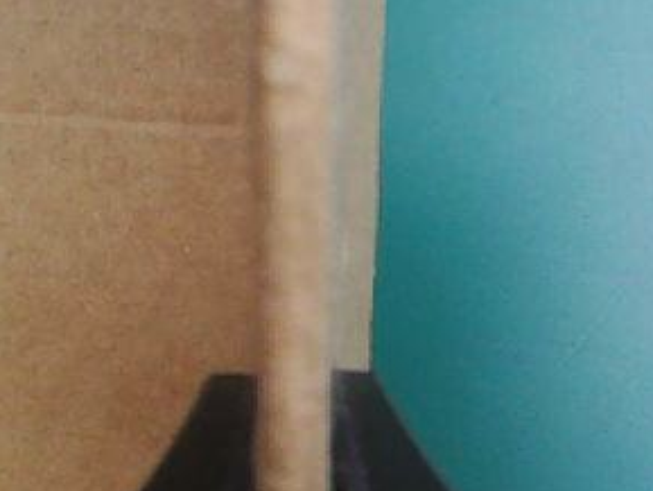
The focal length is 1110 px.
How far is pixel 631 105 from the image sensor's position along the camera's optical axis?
1.120 feet

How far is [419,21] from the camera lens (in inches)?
14.25

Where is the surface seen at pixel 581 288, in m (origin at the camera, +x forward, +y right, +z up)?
(0.337, 0.076, -0.012)

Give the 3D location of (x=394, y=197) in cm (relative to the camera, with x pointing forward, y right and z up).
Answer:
(35.5, 2.1, 1.5)

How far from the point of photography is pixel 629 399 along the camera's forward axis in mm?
330

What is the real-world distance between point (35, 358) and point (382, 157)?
0.673 ft

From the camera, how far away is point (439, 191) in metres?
0.352

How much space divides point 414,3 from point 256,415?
10.84 inches

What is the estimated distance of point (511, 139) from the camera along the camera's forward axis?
349 mm

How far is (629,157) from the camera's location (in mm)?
339

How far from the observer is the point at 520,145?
34.8 centimetres

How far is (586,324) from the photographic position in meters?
0.335

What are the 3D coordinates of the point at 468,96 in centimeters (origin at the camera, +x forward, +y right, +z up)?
(35.4, 4.5, 4.7)

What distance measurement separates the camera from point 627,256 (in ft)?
1.100

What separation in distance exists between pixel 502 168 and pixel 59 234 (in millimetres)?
209
